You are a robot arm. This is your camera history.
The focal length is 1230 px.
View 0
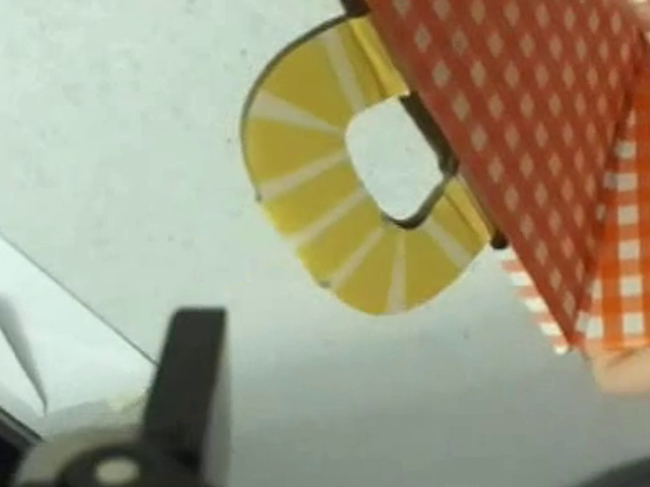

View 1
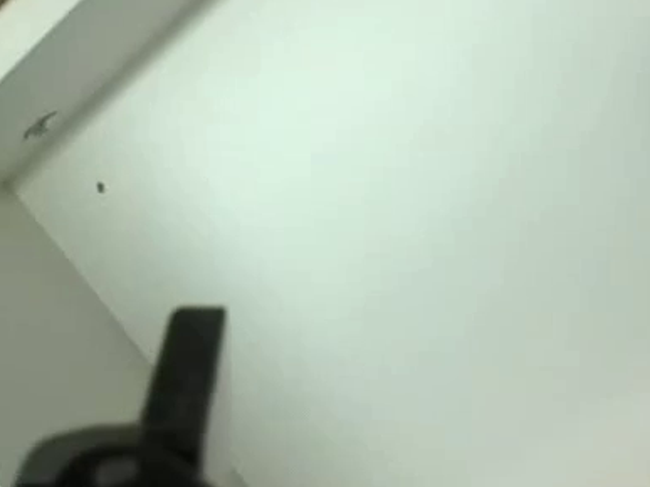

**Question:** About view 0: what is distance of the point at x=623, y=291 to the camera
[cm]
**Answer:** 32.9

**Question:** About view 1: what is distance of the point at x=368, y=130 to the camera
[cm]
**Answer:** 36.5

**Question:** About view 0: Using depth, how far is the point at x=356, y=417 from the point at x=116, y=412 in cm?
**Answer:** 12.2

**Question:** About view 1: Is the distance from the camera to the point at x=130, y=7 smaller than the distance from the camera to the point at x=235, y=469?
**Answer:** Yes

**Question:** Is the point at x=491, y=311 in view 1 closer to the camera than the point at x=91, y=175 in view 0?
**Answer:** Yes

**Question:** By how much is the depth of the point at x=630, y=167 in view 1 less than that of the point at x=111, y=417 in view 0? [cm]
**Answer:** 26.5

